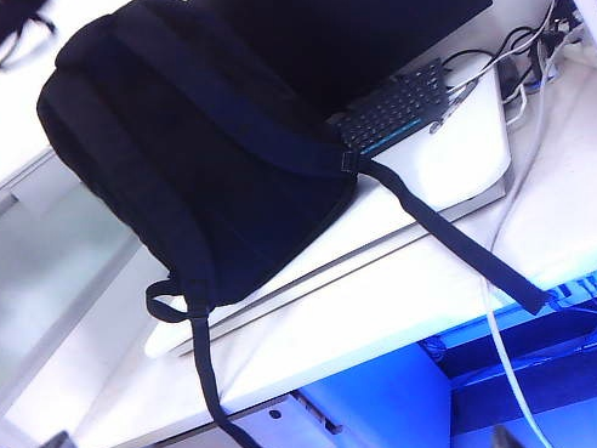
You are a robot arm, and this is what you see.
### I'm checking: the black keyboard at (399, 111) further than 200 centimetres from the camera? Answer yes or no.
No

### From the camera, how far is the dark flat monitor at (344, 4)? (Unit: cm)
93.7

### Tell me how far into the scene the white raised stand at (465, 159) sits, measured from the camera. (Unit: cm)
73.3

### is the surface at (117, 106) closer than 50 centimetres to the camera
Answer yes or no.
No

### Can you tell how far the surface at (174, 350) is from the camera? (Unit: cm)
104.1

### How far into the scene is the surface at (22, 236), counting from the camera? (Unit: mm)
1266

